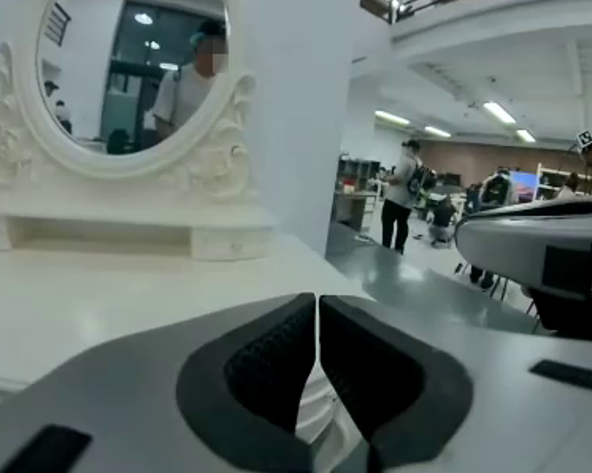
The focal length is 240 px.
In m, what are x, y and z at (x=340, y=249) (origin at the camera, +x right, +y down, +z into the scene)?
(0.496, 0.160, 2.702)

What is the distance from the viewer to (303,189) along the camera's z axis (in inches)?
28.25

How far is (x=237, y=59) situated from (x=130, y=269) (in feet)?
1.646

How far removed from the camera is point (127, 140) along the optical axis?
0.450m

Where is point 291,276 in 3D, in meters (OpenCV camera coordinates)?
(-0.010, 0.082, 0.493)

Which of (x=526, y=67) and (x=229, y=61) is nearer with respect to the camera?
(x=229, y=61)

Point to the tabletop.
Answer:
(43, 307)

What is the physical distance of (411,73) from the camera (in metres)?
2.798

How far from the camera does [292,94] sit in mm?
583

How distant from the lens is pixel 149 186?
0.483m

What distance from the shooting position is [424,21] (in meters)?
1.943

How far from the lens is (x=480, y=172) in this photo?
4.210m

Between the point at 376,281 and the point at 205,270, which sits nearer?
the point at 205,270

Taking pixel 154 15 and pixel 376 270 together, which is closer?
pixel 154 15

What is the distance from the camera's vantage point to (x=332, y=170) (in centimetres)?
74.9

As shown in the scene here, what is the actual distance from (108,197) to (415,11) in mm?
4107

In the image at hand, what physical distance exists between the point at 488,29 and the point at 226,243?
3.232m

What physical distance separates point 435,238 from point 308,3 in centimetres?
374.4
